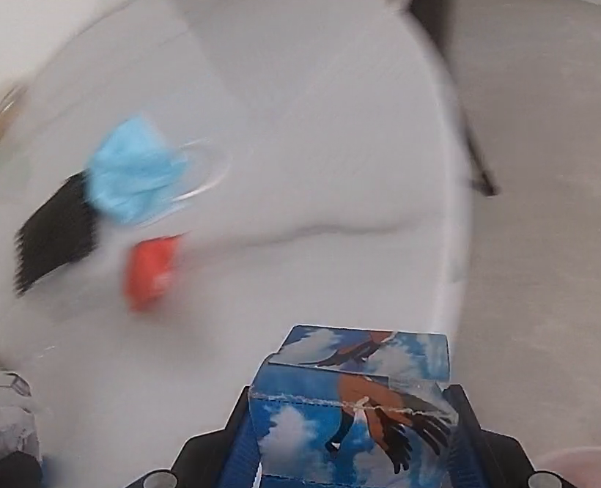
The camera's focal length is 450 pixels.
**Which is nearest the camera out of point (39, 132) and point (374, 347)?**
Pretty sure it's point (374, 347).

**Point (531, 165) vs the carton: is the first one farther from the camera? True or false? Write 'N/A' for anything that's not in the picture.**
True.

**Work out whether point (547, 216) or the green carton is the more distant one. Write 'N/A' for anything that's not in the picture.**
N/A

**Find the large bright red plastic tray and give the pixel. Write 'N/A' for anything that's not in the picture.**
N/A

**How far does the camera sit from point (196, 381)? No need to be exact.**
30 cm.

